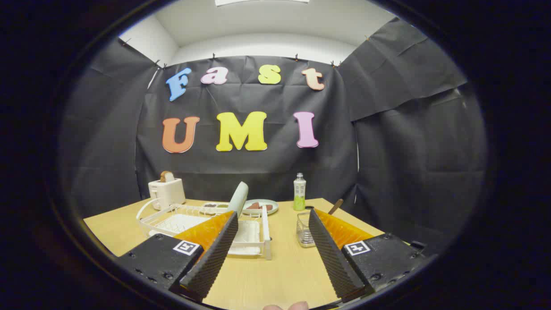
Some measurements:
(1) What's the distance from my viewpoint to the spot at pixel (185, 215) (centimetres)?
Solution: 47.6
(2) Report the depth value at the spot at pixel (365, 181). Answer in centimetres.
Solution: 90.3
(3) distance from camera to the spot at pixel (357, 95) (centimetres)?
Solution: 90.0
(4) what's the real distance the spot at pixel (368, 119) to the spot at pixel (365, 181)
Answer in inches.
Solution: 20.4
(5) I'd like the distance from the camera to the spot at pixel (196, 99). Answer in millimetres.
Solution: 891
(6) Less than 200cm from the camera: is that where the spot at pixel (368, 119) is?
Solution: Yes
